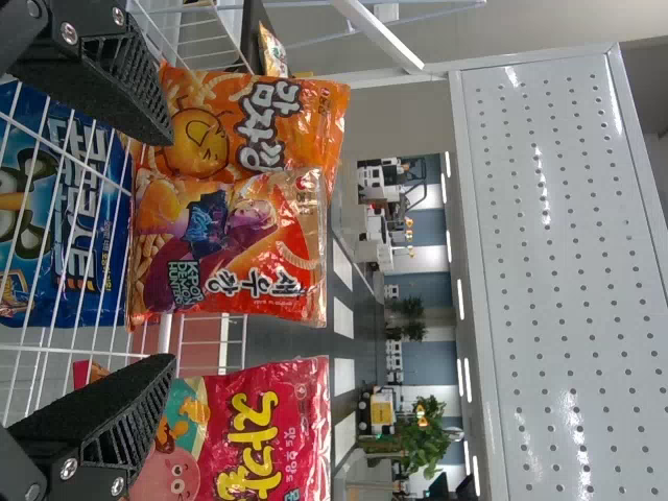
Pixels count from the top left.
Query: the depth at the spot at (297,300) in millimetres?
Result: ~419 millimetres.
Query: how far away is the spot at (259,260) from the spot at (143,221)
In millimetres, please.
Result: ~126 millimetres.
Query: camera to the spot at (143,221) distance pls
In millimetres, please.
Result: ~414 millimetres.
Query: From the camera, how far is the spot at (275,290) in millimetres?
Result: ~411 millimetres.
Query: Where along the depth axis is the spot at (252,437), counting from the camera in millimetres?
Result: ~364 millimetres.
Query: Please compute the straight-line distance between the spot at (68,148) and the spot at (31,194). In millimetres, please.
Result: ~61 millimetres.
